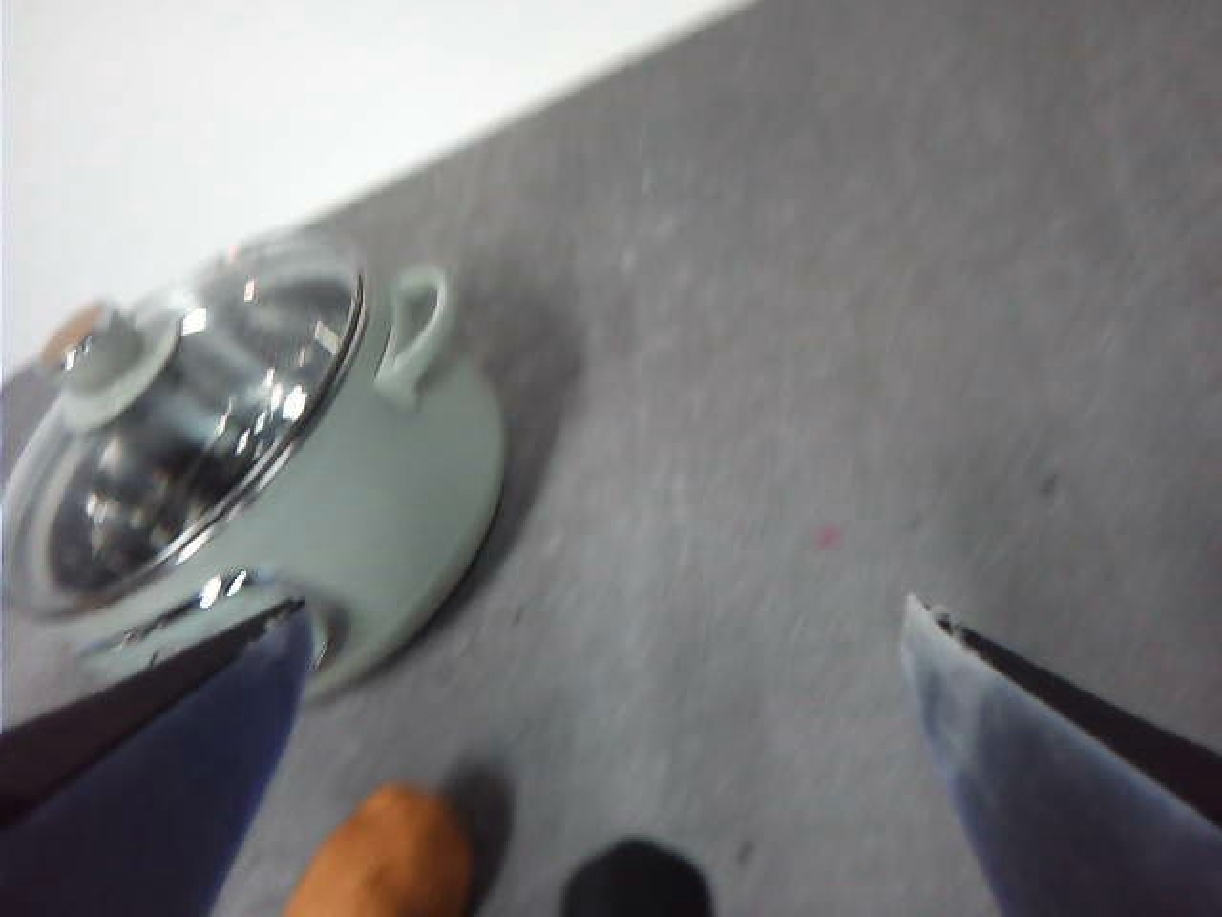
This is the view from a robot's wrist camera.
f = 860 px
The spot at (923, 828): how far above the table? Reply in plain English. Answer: It's 0.0 in up.
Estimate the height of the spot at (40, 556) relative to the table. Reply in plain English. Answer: Its height is 4.9 in.
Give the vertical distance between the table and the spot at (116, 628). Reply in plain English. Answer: It's 4.8 in up.
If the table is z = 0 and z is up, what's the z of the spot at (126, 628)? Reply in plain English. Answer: It's 4.8 in up.
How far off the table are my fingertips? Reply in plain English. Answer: I'd estimate 8.4 in.
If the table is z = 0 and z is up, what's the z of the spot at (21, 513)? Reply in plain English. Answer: It's 5.2 in up.
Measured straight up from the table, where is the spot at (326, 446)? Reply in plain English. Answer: It's 4.8 in up.
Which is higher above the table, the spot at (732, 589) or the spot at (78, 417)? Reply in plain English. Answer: The spot at (78, 417) is higher.
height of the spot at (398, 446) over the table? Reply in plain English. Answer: Its height is 3.7 in.
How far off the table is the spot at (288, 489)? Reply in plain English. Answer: It's 4.9 in up.
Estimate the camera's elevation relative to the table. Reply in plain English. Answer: It's 12.6 in up.
